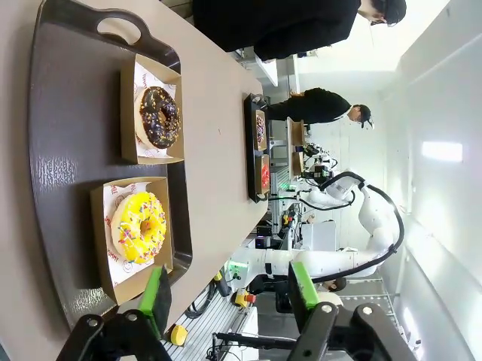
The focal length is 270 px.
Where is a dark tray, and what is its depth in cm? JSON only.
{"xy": [74, 133], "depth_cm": 26.5}
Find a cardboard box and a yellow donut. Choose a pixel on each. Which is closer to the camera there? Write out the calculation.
Cardboard box: at (260, 146), depth: about 96.8 cm
Yellow donut: at (138, 226), depth: about 32.4 cm
Depths: 32.4 < 96.8
Closer: yellow donut
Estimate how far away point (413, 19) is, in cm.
266.7
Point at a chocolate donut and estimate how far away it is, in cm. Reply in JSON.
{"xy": [156, 116], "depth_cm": 35.4}
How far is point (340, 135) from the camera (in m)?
4.351
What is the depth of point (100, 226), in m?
0.286
